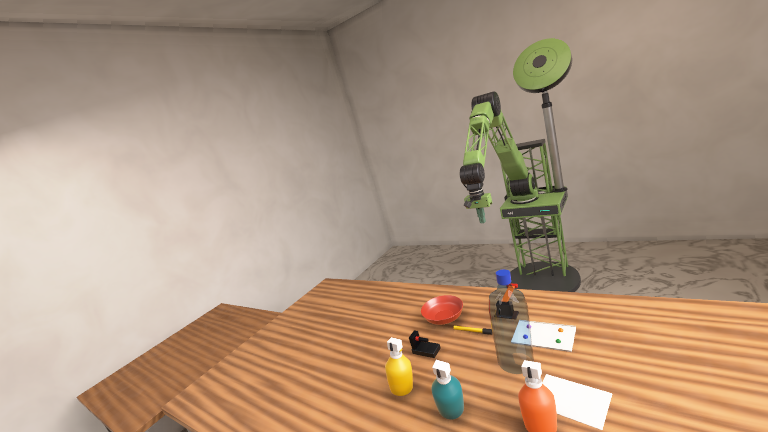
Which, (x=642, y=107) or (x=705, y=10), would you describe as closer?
(x=705, y=10)

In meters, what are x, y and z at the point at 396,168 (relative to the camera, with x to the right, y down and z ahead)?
(0.149, -0.565, 4.115)

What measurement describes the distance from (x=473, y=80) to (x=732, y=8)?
1.743 m

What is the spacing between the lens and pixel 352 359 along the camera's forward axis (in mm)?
1456

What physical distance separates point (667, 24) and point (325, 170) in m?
3.046

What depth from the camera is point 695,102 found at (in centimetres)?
249.9

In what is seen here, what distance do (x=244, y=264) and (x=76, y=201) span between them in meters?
1.179

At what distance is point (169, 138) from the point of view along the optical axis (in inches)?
98.68

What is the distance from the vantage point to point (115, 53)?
2.279m

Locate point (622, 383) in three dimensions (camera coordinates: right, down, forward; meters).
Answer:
(0.691, 0.485, 1.002)

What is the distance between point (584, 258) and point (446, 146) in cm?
168.2

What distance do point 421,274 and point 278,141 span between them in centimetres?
194.5

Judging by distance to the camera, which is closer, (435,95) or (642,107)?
(642,107)

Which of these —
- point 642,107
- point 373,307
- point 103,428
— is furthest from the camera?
point 642,107

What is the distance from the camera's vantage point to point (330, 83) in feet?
12.740

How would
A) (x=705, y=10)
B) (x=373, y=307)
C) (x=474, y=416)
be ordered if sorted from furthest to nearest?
(x=705, y=10)
(x=373, y=307)
(x=474, y=416)

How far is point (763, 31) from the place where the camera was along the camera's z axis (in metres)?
2.202

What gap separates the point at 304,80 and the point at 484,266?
2.628 m

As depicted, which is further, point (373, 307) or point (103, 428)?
point (103, 428)

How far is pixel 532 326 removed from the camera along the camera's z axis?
131.9 cm

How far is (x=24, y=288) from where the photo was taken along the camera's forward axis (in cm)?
187.4

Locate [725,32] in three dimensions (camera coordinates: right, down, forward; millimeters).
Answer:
(2261, -1215, 2290)

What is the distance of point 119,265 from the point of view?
2.218 meters
